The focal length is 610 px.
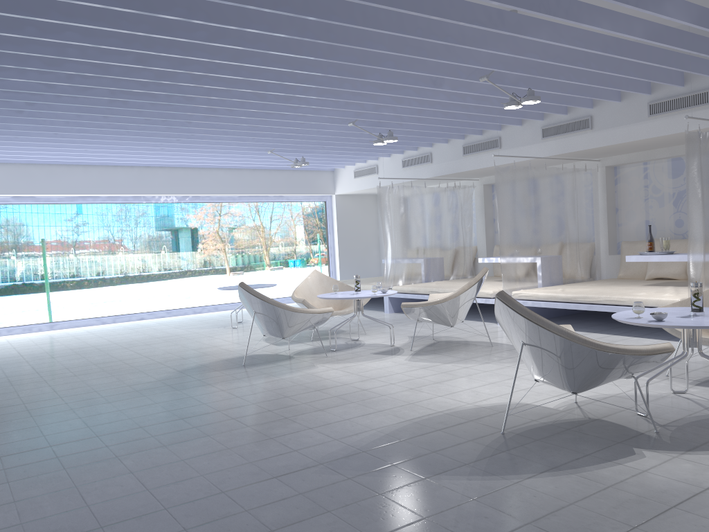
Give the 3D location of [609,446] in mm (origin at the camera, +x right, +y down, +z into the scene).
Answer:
(1236, 874, 2975)

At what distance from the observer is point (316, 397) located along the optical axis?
4.23m

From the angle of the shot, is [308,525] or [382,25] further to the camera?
[382,25]

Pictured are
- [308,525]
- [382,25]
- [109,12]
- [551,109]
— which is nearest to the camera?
[308,525]

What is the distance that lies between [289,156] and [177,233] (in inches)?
136

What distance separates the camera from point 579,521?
2220 millimetres

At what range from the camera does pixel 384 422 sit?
358 centimetres

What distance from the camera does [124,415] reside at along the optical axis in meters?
4.04

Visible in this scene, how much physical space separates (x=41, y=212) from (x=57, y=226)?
35 centimetres

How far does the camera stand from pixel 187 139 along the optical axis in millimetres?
7660

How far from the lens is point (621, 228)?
8.23 meters

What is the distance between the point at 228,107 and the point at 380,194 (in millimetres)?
3323

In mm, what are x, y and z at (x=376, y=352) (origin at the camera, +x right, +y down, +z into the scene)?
(208, 823, 5861)

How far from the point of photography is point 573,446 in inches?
118

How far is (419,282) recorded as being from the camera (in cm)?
931

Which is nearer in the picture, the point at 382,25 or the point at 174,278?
the point at 382,25

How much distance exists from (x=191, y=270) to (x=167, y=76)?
736cm

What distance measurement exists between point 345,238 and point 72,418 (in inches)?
323

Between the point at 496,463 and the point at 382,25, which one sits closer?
the point at 496,463

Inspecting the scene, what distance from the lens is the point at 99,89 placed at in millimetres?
5405

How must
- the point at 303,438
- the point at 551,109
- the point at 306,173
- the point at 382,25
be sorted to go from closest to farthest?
the point at 303,438 → the point at 382,25 → the point at 551,109 → the point at 306,173

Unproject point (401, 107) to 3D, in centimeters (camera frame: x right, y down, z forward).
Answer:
(53, -177, 687)

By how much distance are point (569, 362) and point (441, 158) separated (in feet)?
21.5
